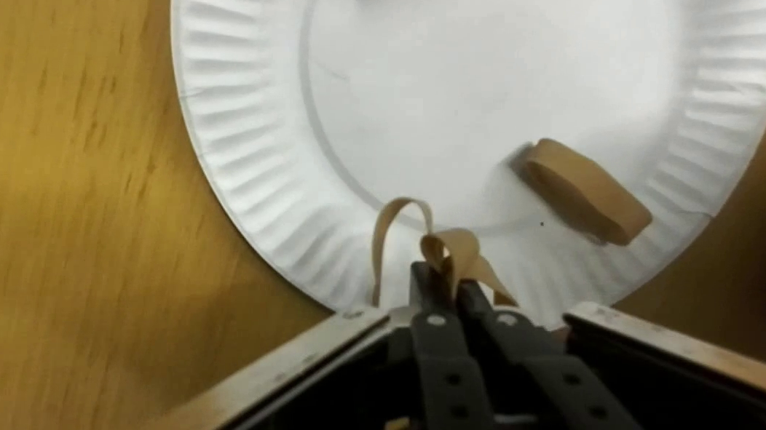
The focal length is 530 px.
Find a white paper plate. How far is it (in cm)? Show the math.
Pixel: (370, 89)
Edges: (197, 153), (752, 153)
Size in pixels = 752 - 197 = 555 px
Physical size ~ 21.6 cm
Distance = focal length * physical size / size in pixels = 530 * 21.6 / 555 = 20.6 cm
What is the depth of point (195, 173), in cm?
20.5
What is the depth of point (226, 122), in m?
0.195
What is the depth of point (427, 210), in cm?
21.6
